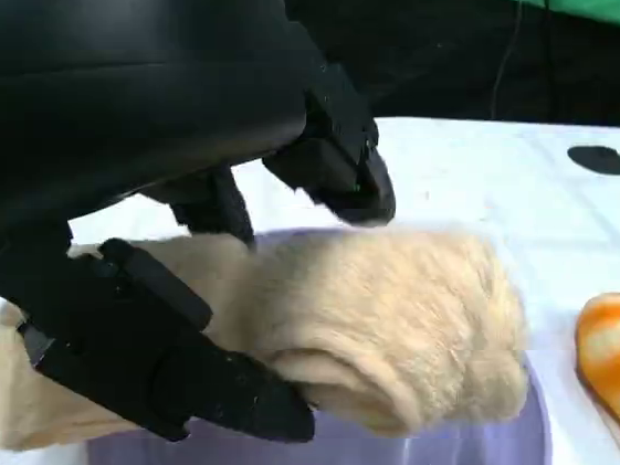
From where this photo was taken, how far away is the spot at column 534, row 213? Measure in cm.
Approximately 34.6 centimetres
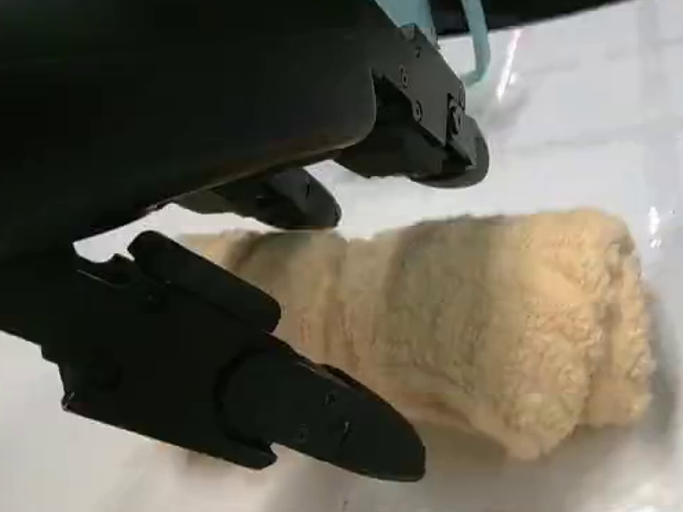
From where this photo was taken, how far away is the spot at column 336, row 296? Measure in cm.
Approximately 14.6 centimetres
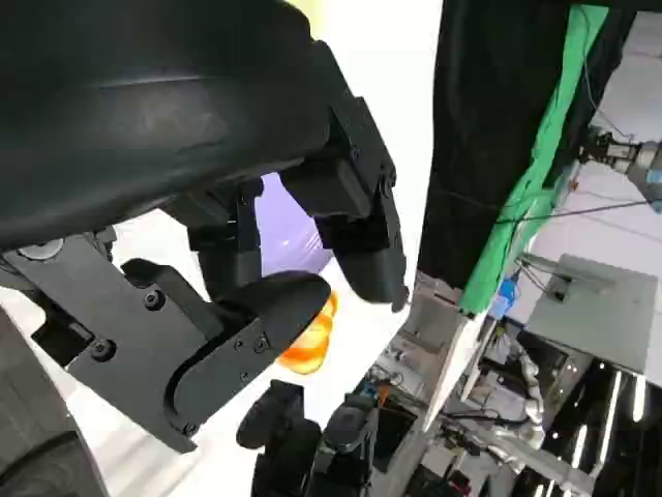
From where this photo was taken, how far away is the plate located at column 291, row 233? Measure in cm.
Approximately 38.7 centimetres
